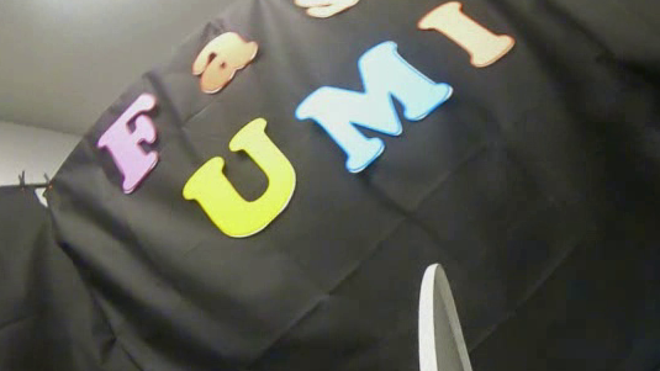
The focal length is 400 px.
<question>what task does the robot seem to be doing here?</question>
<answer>no clear task visible</answer>
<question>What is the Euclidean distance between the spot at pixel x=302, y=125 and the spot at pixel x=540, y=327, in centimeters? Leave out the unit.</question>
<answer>89</answer>
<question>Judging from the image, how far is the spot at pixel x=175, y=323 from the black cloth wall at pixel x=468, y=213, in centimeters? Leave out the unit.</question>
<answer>86</answer>
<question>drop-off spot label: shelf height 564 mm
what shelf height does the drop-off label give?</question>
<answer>the label gives a shelf height of 564 mm.</answer>
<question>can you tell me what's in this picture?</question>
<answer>a tilted view of a black cloth hung up with colorful cutout letters on it, including a purple f, a yellow u, a blue m and an orange i, plus the edge of a pale curved object at the bottom.</answer>
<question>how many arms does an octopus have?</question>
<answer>eight arms</answer>
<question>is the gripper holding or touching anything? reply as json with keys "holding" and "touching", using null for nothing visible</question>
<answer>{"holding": null, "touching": null}</answer>
